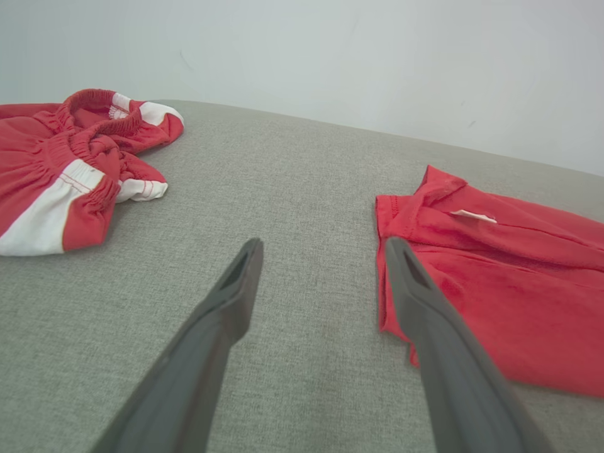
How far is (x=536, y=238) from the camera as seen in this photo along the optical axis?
0.218 metres

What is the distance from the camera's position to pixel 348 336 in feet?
0.575

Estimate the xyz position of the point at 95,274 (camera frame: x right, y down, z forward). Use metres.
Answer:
(-0.130, 0.030, 0.194)

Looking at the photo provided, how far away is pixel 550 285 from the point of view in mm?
195

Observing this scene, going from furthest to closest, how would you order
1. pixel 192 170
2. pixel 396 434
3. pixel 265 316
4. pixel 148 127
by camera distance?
pixel 148 127 → pixel 192 170 → pixel 265 316 → pixel 396 434

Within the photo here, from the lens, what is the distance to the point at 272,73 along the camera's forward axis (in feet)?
1.965

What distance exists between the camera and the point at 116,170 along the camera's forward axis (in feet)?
0.764

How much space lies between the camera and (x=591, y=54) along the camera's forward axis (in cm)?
49.1

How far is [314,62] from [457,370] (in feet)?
2.030

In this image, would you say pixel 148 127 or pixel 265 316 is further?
pixel 148 127

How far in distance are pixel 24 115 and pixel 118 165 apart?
0.127m

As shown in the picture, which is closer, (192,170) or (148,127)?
(192,170)

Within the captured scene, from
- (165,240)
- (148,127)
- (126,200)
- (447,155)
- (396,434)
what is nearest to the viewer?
(396,434)

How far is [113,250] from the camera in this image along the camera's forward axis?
20.9 cm

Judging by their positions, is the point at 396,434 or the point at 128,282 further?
the point at 128,282

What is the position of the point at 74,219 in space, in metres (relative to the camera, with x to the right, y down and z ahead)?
(-0.141, -0.004, 0.193)

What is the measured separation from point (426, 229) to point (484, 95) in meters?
0.503

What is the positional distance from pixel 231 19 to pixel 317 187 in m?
0.460

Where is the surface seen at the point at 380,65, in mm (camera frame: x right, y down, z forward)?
(147, -301, 561)

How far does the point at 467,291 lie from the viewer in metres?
0.191

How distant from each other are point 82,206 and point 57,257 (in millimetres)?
39

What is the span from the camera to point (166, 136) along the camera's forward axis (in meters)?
0.320

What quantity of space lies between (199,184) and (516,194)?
1.063ft
